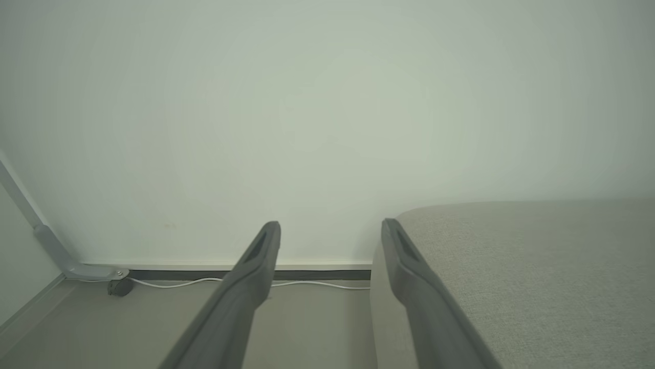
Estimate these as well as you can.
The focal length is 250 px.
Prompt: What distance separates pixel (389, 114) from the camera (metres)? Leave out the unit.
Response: 0.534

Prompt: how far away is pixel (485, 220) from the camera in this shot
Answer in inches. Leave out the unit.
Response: 16.0

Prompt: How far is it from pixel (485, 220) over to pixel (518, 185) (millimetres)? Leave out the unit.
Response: 298

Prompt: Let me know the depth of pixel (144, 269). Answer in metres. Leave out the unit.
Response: 0.801

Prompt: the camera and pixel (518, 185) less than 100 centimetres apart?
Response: Yes.

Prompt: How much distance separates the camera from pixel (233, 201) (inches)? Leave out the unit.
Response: 26.4

